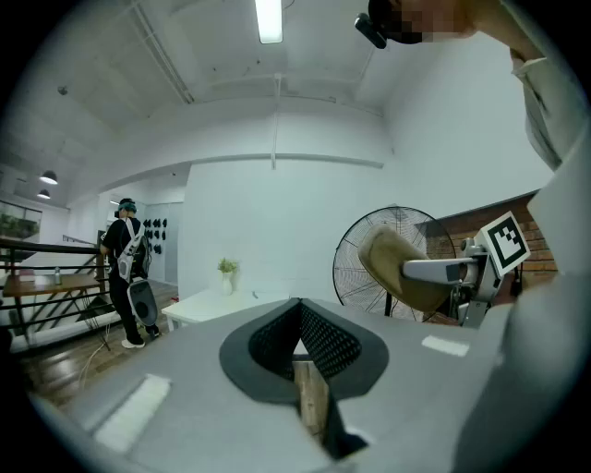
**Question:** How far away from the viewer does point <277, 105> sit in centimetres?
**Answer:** 136 cm

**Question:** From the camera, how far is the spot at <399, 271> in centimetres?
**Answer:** 17 cm

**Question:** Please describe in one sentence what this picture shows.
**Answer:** A wide-angle view over a grey gripper shows a white-walled room with a large fan, a potted plant on a white table, and a person in dark clothing standing near a railing on the left.

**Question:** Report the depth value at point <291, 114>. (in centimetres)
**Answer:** 134 cm

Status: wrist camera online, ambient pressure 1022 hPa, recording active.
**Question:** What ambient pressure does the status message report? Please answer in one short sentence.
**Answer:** The reported ambient pressure is 1022 hPa.

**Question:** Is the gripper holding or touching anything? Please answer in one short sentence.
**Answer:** No object can clearly be seen held between the gripper's jaws.

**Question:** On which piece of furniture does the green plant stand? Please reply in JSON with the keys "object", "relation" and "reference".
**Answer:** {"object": "green plant", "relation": "on", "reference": "white table"}

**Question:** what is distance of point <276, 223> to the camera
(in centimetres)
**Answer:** 126 cm

